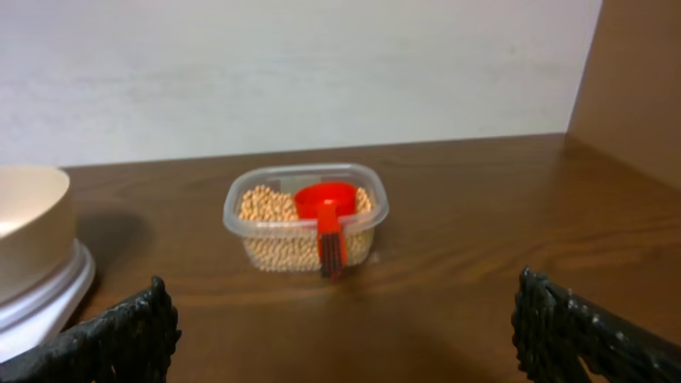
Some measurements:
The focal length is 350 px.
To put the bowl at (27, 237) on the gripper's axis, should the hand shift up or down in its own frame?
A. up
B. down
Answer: B. down
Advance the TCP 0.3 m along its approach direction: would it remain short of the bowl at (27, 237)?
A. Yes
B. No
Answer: B. No
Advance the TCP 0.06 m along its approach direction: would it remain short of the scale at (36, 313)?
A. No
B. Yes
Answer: B. Yes
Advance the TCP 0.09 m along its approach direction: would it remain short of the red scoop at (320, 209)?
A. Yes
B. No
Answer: A. Yes
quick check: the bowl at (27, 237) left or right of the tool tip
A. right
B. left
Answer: B. left
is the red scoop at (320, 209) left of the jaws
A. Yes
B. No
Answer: A. Yes
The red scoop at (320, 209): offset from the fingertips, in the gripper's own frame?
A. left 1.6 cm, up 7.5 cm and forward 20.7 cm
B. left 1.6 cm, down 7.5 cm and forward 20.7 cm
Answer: B. left 1.6 cm, down 7.5 cm and forward 20.7 cm
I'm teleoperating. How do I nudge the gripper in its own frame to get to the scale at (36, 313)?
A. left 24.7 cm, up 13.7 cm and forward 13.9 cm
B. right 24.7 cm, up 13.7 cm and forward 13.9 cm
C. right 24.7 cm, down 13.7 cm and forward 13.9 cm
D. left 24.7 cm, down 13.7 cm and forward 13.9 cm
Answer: D. left 24.7 cm, down 13.7 cm and forward 13.9 cm
